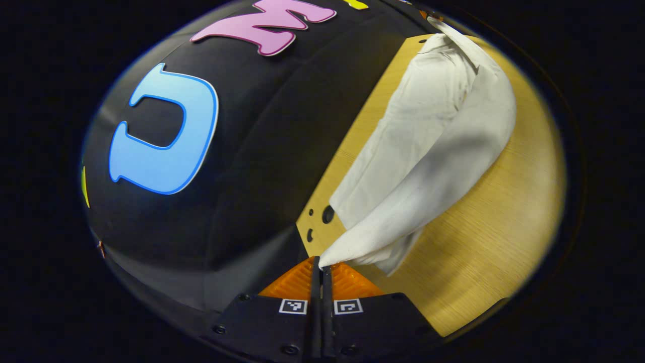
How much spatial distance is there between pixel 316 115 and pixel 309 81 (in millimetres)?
103

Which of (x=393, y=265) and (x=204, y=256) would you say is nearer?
(x=393, y=265)

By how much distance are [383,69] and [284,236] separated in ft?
2.517

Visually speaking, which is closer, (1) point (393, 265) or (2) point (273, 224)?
(1) point (393, 265)

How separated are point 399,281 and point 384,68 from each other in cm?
68.0

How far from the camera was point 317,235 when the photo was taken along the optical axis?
1.460 ft

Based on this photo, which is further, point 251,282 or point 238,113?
point 251,282

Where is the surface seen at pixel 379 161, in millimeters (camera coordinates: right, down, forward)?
(130, -58, 339)

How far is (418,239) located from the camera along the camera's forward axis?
20.3 cm

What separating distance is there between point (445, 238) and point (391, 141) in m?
0.249

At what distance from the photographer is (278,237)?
0.526 meters

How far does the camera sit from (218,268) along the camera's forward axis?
386mm

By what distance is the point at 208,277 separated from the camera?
35.5 centimetres

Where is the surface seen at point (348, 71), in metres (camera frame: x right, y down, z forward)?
(0.074, -0.352, 0.334)

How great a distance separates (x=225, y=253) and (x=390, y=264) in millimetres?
467

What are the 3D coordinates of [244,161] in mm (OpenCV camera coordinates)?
(-173, -60, 329)

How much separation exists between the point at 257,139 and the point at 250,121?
49mm

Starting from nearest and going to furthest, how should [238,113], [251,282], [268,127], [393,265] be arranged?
[393,265] < [238,113] < [268,127] < [251,282]

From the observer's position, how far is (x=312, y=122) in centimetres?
37.8

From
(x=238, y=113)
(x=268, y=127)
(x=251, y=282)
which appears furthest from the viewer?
(x=251, y=282)

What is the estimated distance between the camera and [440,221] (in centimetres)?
18.2

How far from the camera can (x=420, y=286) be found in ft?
0.531

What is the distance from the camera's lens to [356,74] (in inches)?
13.81
